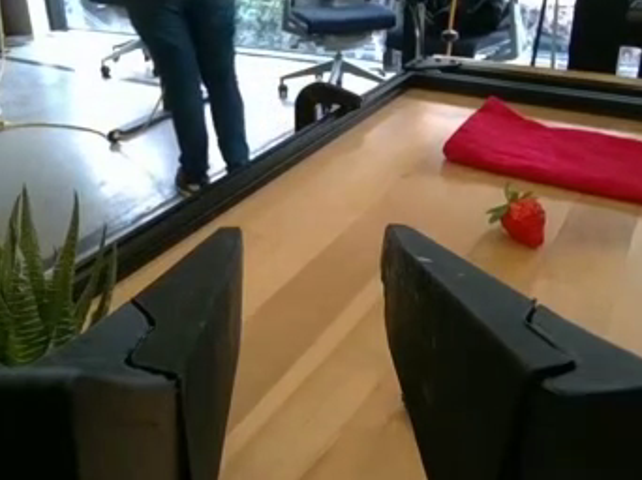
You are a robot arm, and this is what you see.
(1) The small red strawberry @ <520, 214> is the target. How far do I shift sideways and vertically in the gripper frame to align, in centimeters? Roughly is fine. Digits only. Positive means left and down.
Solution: (-18, 14)
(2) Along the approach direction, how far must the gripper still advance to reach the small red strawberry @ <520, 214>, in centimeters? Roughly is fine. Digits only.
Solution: 32
